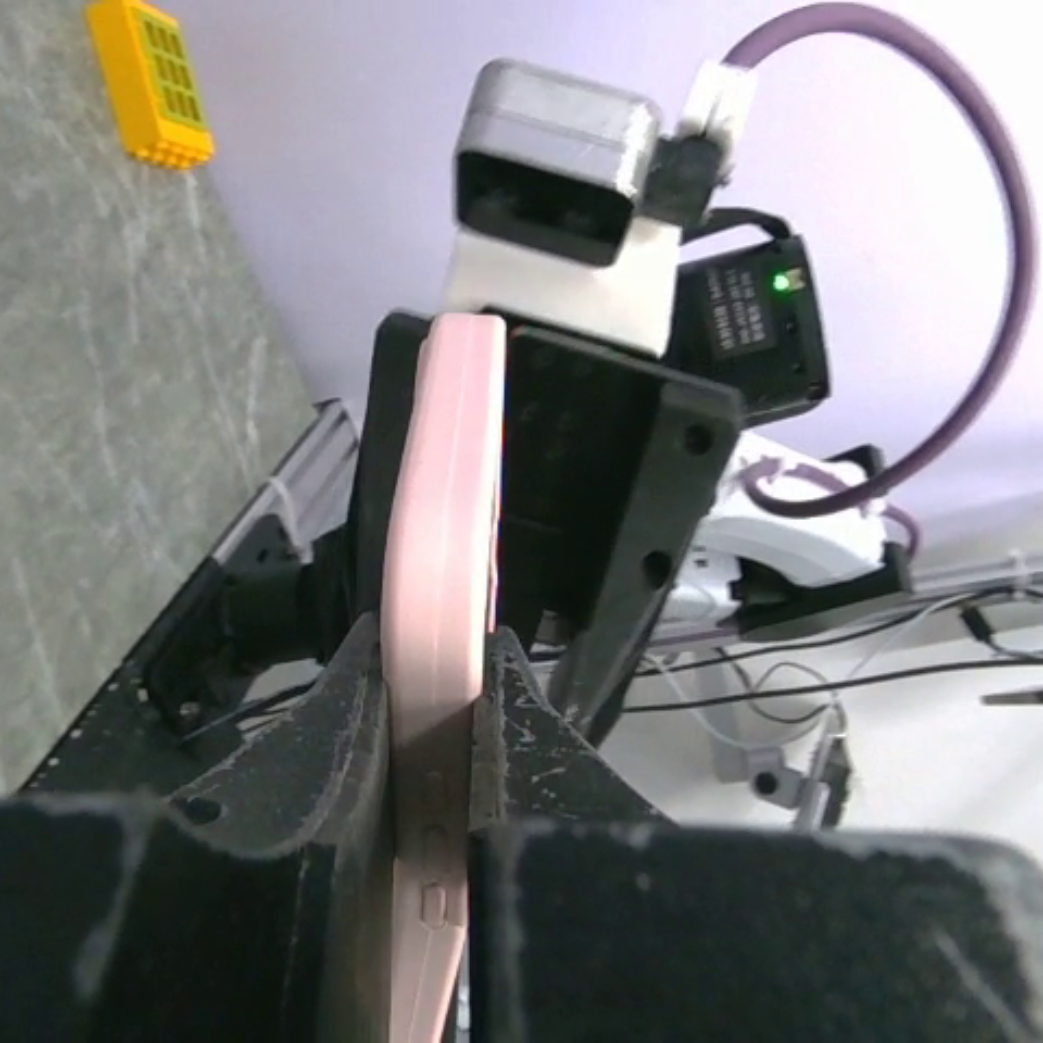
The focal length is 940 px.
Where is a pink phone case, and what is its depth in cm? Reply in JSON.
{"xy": [446, 498], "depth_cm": 11.2}
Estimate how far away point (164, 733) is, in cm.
54.6
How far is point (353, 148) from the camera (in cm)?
73.1
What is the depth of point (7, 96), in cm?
53.0
